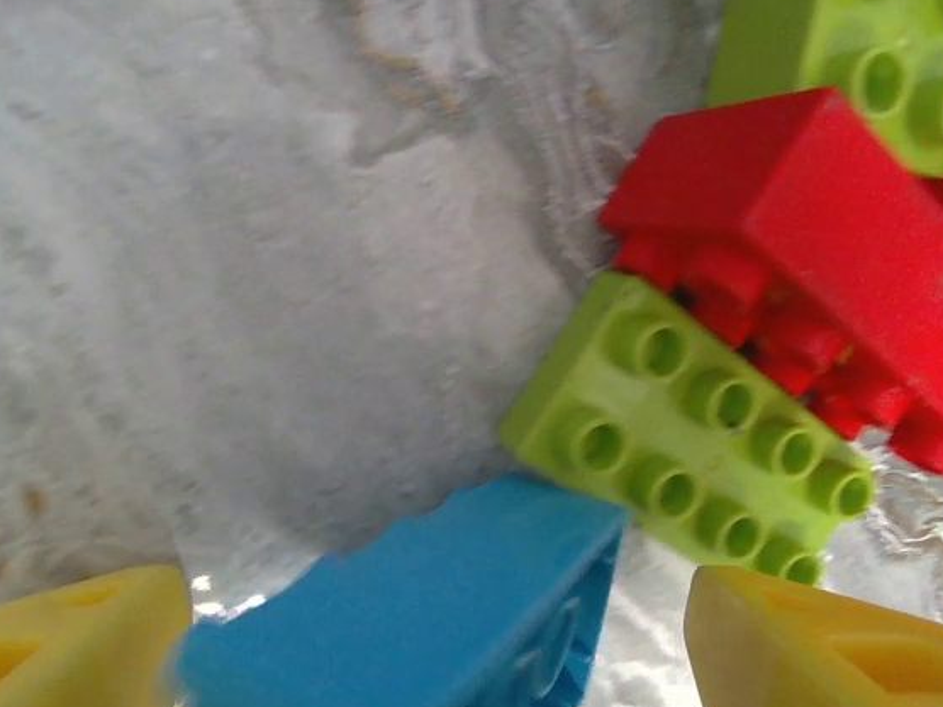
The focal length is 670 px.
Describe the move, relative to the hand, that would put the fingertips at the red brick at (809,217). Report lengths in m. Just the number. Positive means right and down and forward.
0.042, -0.053, 0.007
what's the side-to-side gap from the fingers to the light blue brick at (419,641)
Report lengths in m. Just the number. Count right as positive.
-0.002
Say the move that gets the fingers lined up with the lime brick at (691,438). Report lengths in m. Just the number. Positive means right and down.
0.040, -0.015
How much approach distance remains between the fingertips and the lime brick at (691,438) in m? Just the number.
0.020
